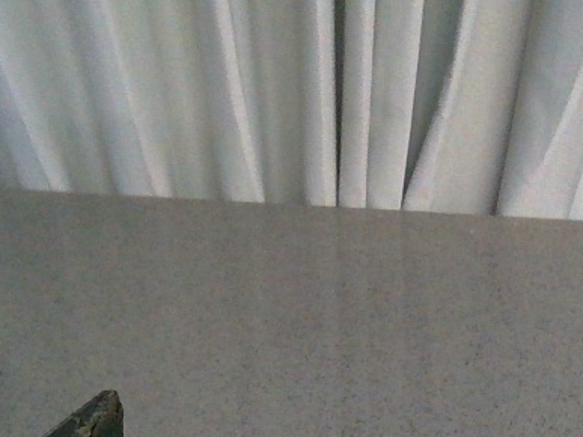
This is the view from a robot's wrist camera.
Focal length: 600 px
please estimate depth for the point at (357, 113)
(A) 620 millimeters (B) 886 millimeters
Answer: (A)
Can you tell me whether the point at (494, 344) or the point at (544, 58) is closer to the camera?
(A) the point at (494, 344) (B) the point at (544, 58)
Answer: (A)
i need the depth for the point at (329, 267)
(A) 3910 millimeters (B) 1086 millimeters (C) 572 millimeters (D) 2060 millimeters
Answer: (C)
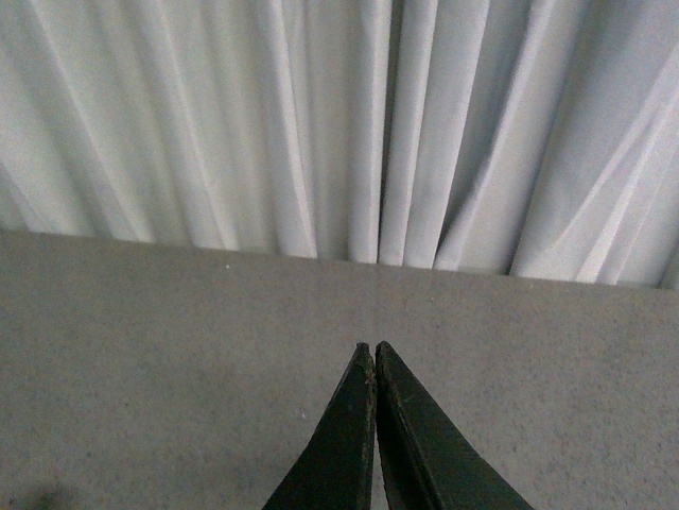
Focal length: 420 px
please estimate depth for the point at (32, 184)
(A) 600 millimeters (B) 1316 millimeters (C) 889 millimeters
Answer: (A)
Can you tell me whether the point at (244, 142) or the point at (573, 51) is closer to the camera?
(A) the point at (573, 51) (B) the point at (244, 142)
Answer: (A)
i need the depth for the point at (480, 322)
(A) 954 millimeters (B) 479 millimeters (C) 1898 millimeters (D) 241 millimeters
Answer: (B)
